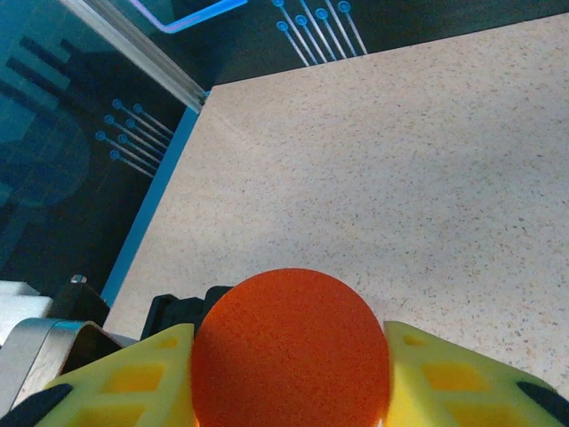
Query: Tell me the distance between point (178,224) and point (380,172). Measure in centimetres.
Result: 37.5 cm
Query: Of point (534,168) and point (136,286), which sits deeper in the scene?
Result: Point (136,286)
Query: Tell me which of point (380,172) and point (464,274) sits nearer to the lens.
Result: Point (464,274)
